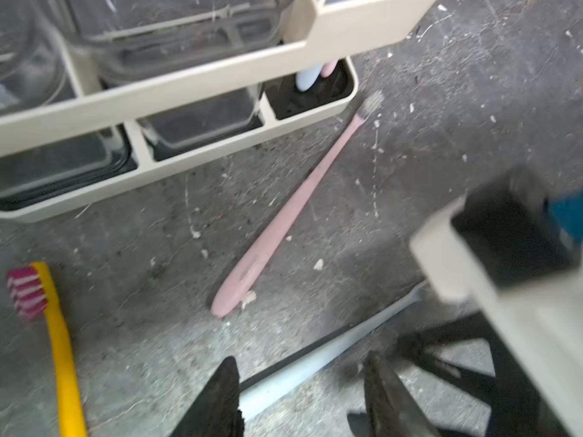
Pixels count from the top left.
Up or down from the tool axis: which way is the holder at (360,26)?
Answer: In the gripper's own frame, the vertical direction toward the holder at (360,26) is up.
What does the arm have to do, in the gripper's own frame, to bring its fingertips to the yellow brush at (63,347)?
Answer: The hand-frame displacement from the fingertips to the yellow brush at (63,347) is 128 millimetres to the left, 43 millimetres down and 45 millimetres forward.
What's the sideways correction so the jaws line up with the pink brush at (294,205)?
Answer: For the pink brush at (294,205): 6 millimetres to the left.
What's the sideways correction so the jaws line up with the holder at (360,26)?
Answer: For the holder: 23 millimetres to the right.
